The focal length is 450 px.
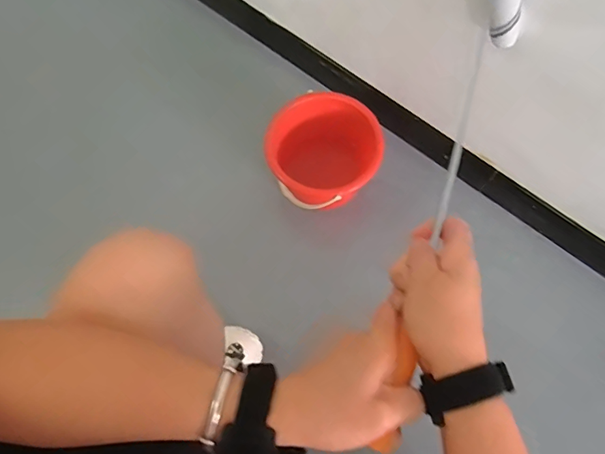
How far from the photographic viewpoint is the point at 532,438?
0.757 meters

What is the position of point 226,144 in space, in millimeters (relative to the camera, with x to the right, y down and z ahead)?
(-177, -192, 1071)

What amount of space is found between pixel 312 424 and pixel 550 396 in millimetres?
659

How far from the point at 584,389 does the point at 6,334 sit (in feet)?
2.711

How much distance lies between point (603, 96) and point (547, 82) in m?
0.079

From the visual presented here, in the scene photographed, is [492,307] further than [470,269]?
Yes

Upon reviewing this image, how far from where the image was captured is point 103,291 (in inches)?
13.44

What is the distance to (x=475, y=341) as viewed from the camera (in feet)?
0.963

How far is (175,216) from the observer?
110.6 centimetres

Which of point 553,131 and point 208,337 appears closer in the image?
point 208,337

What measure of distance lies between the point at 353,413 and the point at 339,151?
611 mm

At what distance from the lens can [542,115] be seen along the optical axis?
0.680 m

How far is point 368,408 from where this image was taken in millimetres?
286

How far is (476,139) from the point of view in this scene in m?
0.738

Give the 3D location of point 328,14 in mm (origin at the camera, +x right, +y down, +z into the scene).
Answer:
(45, -363, 783)

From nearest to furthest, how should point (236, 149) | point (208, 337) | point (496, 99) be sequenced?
point (208, 337)
point (496, 99)
point (236, 149)

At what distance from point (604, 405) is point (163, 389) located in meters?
0.747

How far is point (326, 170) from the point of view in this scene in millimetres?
866

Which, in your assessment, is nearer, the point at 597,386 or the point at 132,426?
the point at 132,426

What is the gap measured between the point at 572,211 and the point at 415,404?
59.1cm

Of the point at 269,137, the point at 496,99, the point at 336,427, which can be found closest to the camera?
the point at 336,427

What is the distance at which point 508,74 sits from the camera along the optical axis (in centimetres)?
65.7

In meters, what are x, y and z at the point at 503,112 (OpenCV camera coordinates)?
(0.314, -0.178, 0.696)
